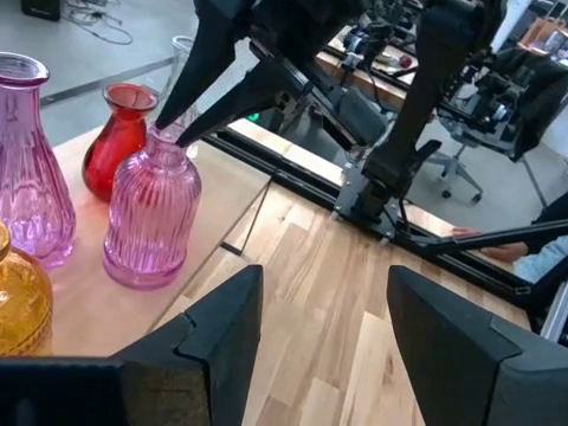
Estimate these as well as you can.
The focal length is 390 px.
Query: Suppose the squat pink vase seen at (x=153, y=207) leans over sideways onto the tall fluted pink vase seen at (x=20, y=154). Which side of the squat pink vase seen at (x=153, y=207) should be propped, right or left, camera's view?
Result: left
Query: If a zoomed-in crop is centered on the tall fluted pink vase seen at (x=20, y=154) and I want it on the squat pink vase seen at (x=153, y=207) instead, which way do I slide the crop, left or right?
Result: right
